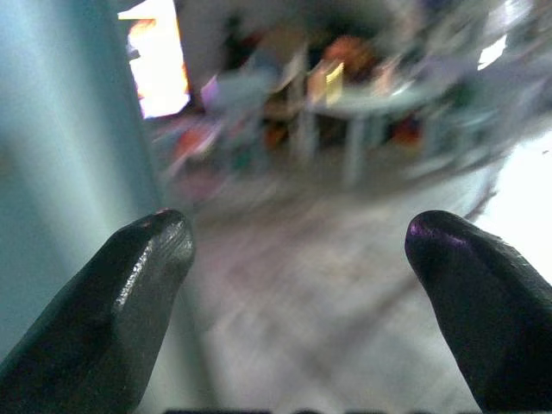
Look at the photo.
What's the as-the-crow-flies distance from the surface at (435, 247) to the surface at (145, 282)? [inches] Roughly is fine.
3 inches.
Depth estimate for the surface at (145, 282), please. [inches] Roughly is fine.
3 inches.
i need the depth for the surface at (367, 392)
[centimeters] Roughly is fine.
92 centimeters.
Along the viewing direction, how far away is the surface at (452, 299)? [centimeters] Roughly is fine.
8 centimeters.
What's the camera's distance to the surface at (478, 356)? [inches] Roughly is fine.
3 inches.
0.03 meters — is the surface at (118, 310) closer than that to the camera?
No.
